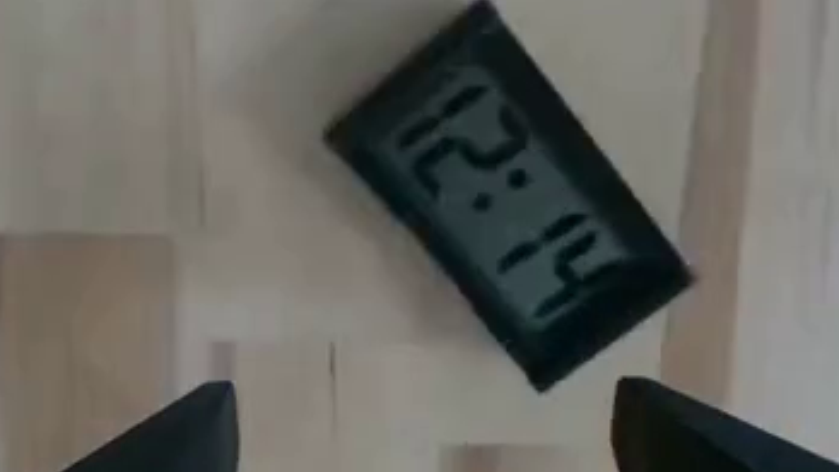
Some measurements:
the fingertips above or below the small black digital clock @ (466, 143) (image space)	Below
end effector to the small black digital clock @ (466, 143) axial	3.4 centimeters
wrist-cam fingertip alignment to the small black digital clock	Right by 0.6 centimeters, up by 3.0 centimeters
